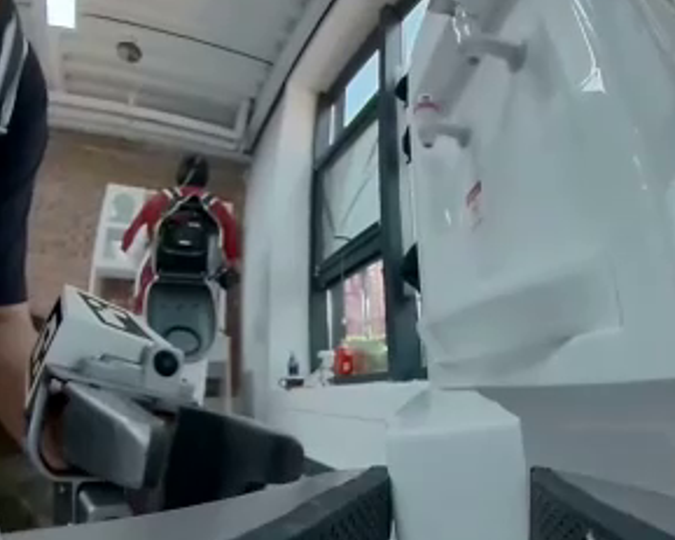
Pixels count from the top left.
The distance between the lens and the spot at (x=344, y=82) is 2.61 m.
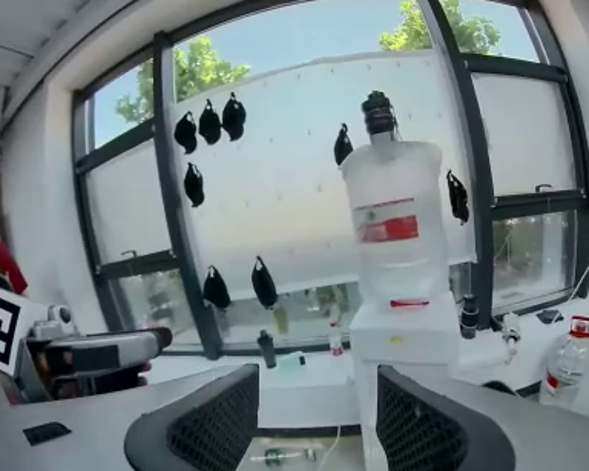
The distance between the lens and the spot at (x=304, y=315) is 1.31 m.
